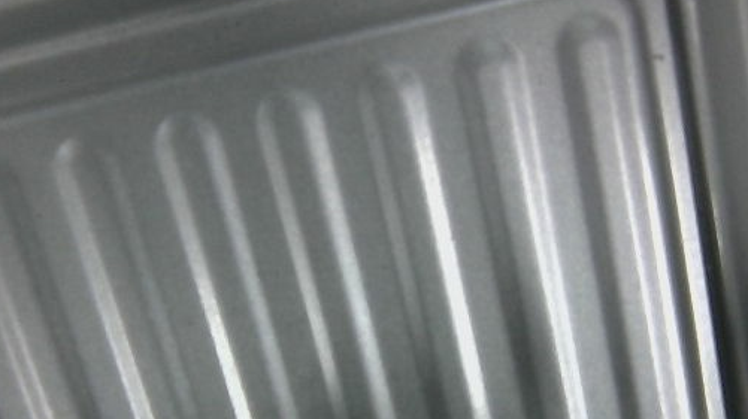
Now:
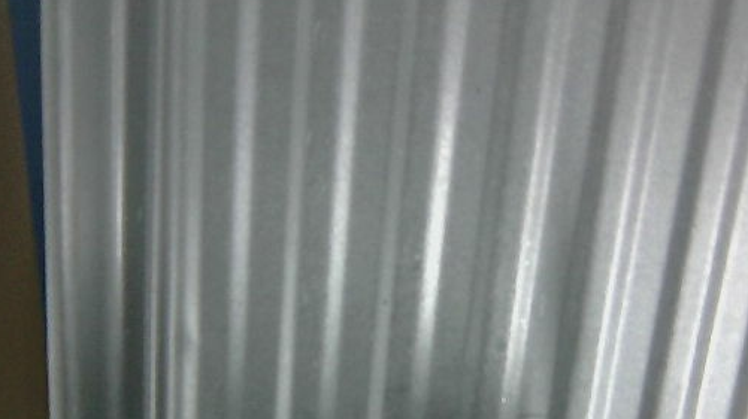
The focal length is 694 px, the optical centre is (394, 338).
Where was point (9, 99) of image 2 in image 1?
out of view
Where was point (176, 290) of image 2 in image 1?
out of view
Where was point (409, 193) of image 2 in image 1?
out of view
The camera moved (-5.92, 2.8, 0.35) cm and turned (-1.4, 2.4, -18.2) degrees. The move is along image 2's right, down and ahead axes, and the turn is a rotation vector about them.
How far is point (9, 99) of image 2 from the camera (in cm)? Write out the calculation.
In image 1: out of view, so can't triangulate
Estimated depth ~ 13.7 cm
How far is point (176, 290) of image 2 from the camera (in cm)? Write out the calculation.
In image 1: out of view, so can't triangulate
Estimated depth ~ 14.5 cm
